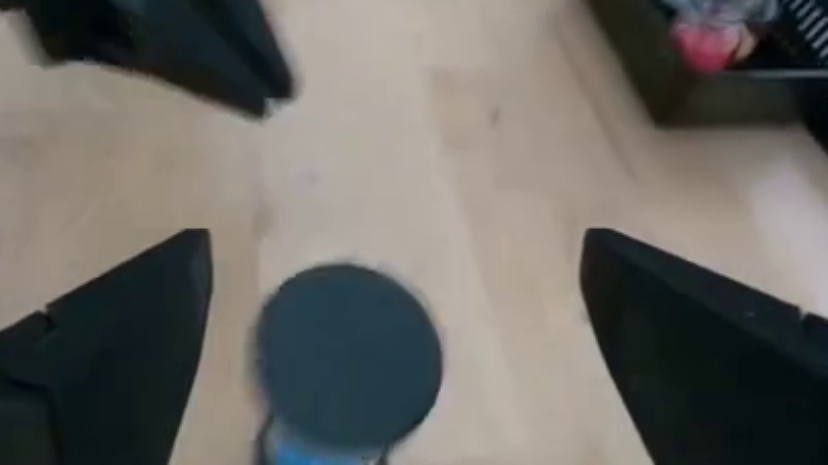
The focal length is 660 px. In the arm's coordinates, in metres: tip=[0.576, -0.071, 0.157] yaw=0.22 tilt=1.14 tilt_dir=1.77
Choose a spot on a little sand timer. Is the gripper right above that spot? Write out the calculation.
Little sand timer: at (345, 382)
Going straight down, the gripper lands at: (371, 360)
Error right in the image ≈ -0.005 m
Error up in the image ≈ -0.004 m
Image right, in the arm's axes = (cos(yaw), sin(yaw)) = (cos(0.22), sin(0.22)) = (0.976, 0.218)
Image up, in the arm's axes = (-sin(yaw), cos(yaw)) = (-0.218, 0.976)
Move = error right * image right + error up * image up = -0.005 * (0.976, 0.218) + (-0.004) * (-0.218, 0.976) = (-0.004, -0.005) m
Goal = tip + move = (0.576, -0.071) + (-0.004, -0.005) = (0.572, -0.076) m
Distance to move = sqrt((-0.004)^2 + (-0.005)^2) = 0.006 m
Lined up (within 0.02 m)? 0.006 < 0.02, so yes
